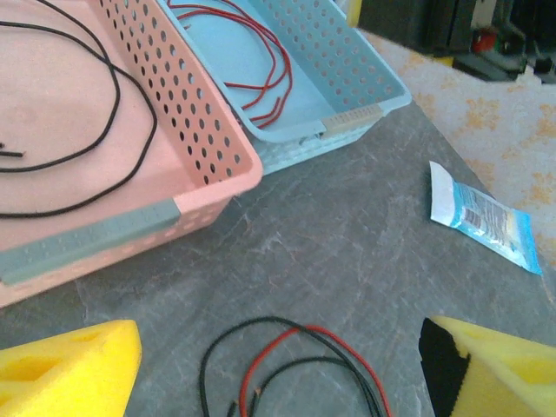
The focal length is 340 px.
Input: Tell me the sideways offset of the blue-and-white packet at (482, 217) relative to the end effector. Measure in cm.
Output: Right by 24.6 centimeters.
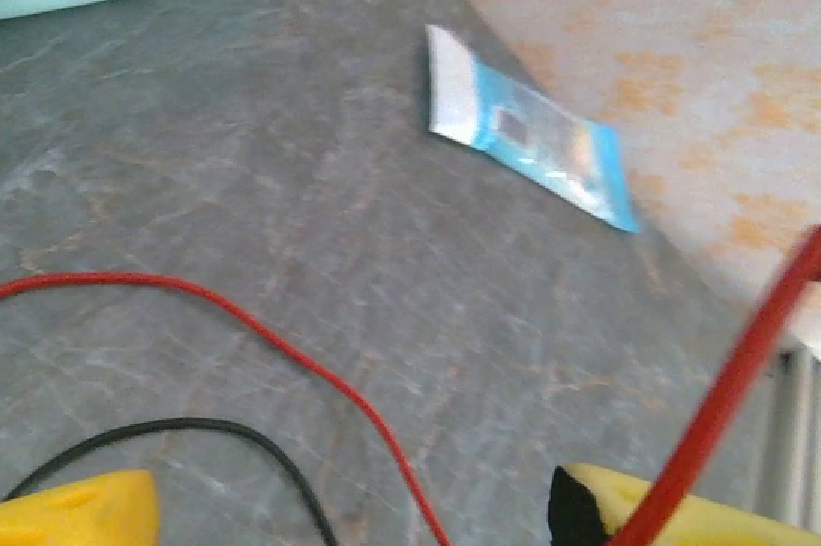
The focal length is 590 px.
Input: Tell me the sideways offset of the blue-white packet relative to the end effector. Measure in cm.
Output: Right by 10.4 centimeters.
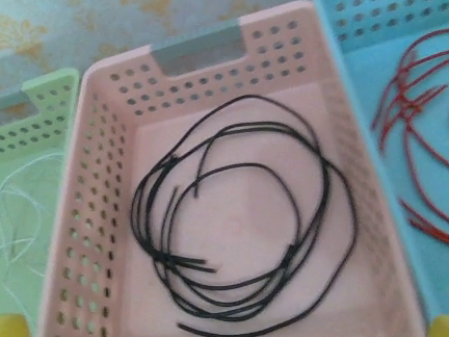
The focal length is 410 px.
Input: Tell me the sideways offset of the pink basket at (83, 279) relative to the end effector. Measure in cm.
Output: Left by 10.3 centimeters.
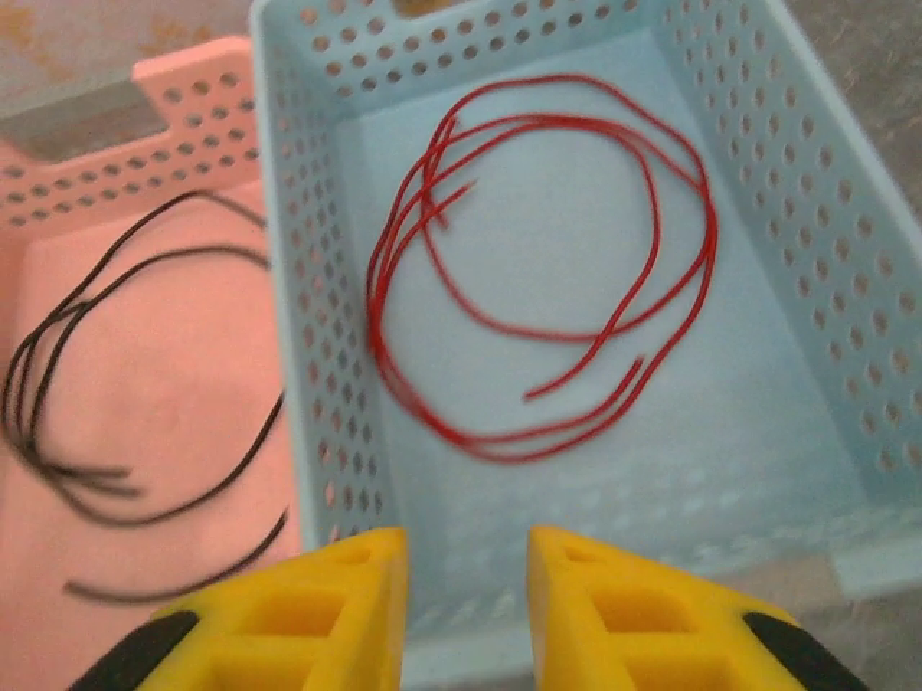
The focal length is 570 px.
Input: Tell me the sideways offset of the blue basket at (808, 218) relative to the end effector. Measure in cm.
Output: Right by 13.3 centimeters.
